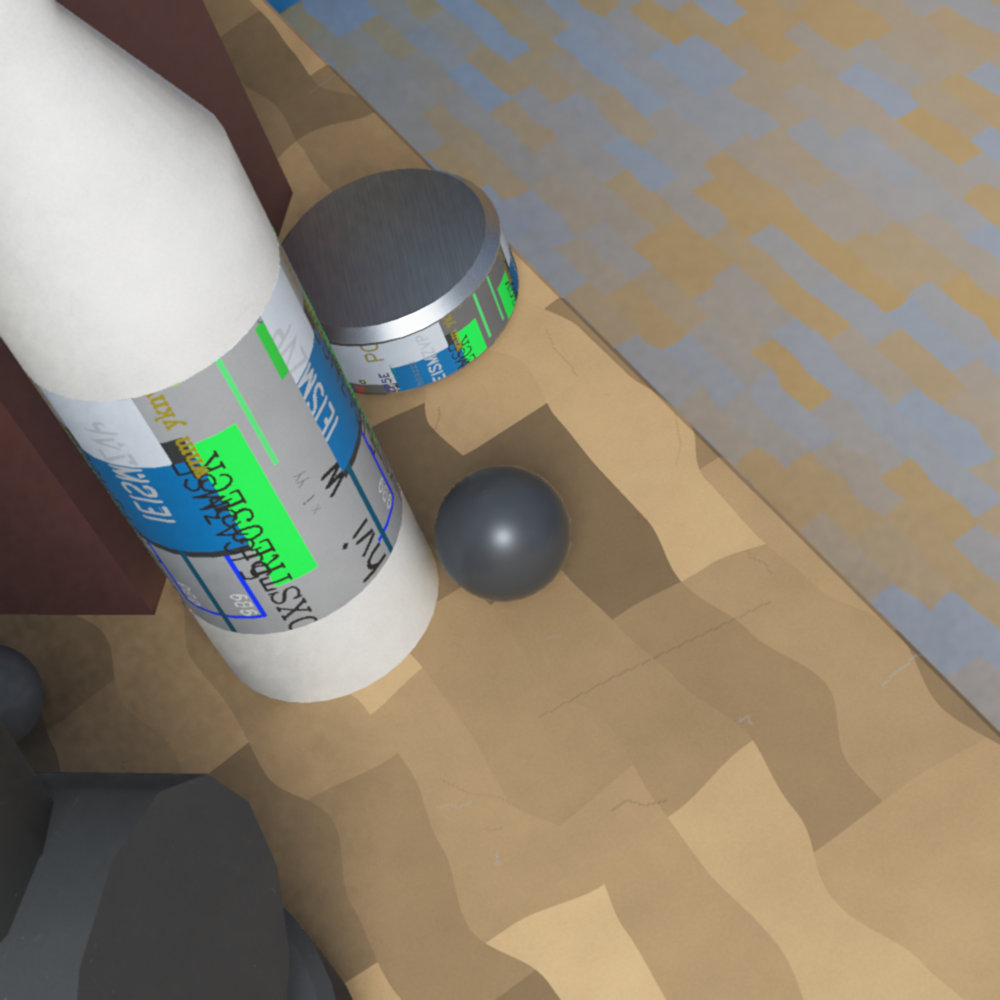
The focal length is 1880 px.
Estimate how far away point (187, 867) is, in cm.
42.6
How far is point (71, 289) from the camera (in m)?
0.448
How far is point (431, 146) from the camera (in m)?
2.174
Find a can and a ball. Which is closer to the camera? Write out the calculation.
Can: at (405, 276), depth ≈ 64.7 cm
Ball: at (503, 533), depth ≈ 56.4 cm
Comparison: 56.4 < 64.7
Answer: ball
